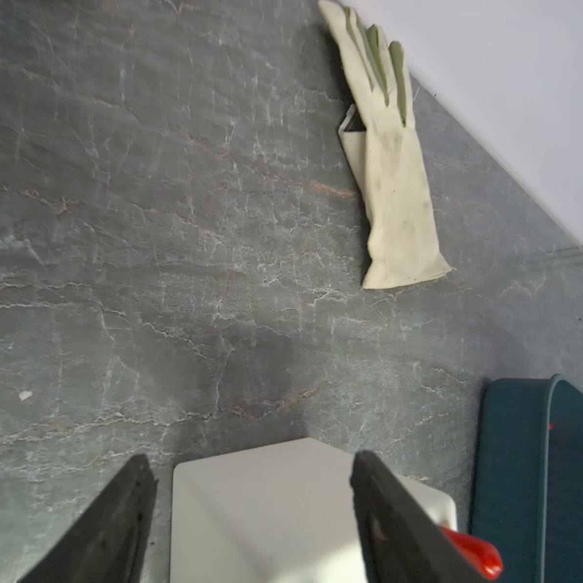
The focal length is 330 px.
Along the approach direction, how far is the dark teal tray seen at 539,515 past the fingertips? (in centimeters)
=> 11.4 centimeters.
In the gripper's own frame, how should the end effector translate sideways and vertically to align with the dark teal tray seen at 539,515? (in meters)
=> Right: 0.264 meters, down: 0.217 meters.
